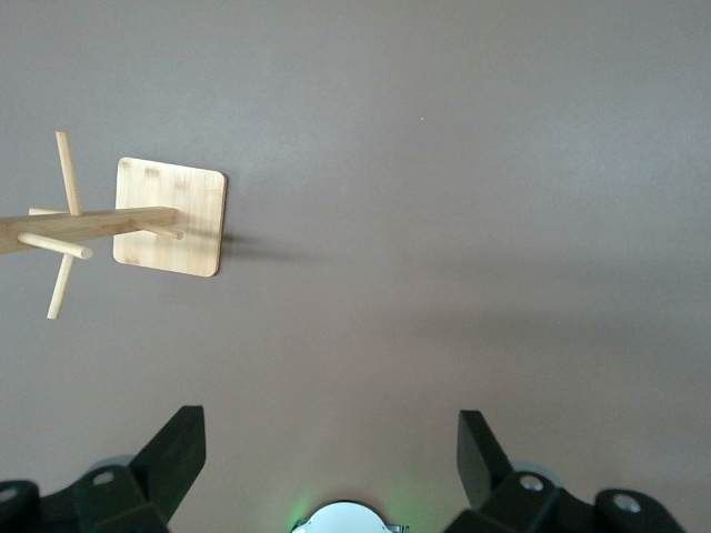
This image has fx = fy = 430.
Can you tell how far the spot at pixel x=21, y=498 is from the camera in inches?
approx. 3.9 in
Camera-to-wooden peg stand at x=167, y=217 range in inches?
approx. 24.1 in
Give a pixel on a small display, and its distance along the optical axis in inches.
I can't answer that: there isn't a small display in the photo.
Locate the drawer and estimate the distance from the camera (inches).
I can't see the drawer here.
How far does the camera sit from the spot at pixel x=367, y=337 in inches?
approx. 26.6 in
